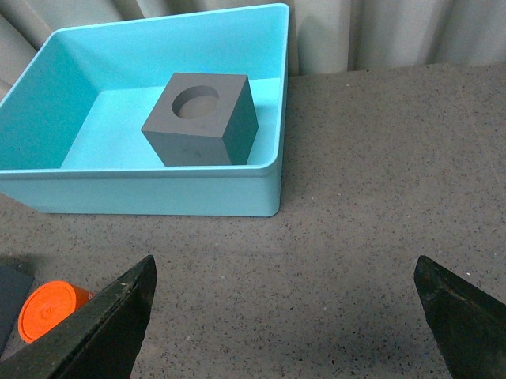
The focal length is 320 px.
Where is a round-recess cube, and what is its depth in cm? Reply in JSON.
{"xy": [202, 118], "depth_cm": 30.7}
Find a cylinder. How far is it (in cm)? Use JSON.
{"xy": [51, 312], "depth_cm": 22.9}
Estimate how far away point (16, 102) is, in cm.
36.1
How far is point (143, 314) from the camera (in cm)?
8.8
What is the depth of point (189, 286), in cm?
30.5
